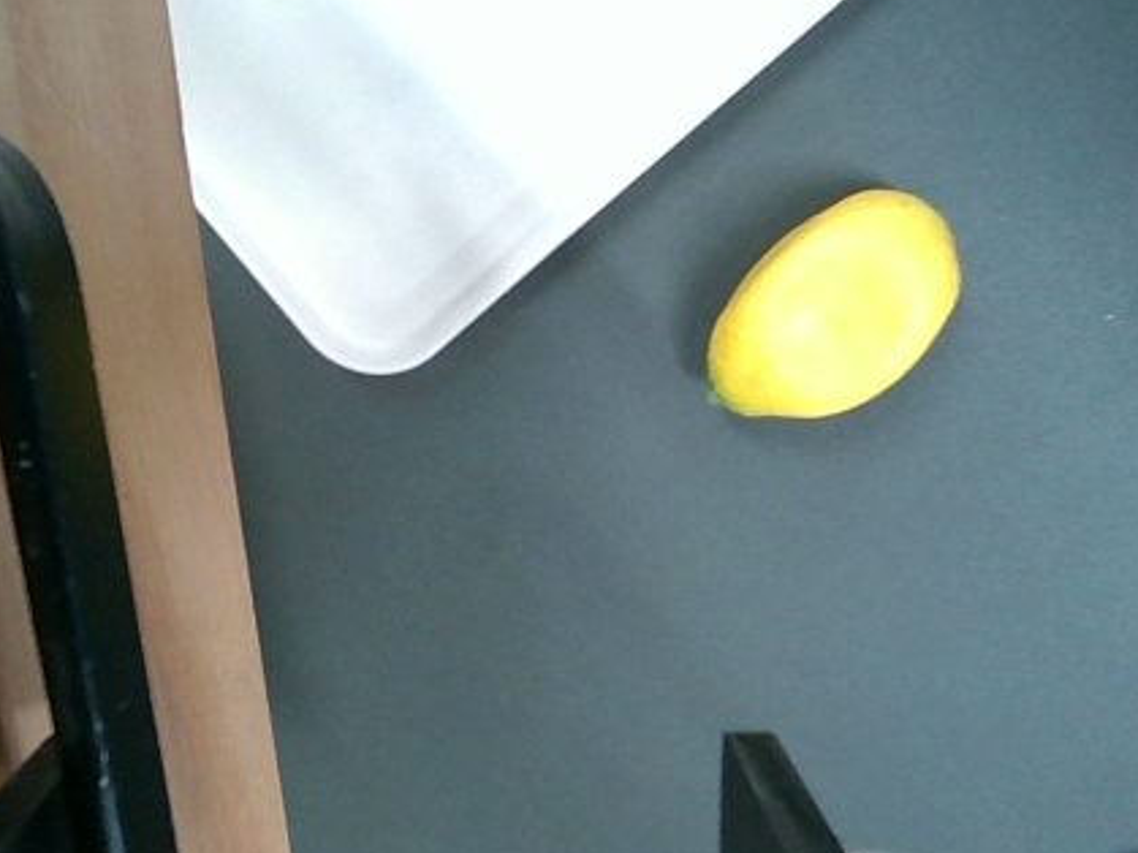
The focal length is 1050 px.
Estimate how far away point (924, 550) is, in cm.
36.0
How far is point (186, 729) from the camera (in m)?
0.20
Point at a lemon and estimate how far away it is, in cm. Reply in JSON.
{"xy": [846, 302], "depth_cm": 30.8}
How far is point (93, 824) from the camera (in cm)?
12.2
